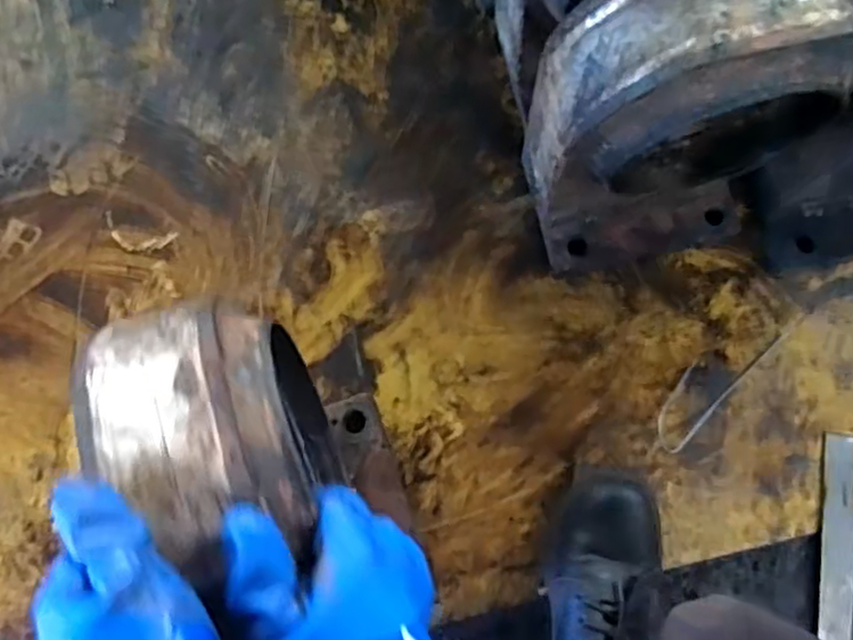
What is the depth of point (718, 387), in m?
0.727
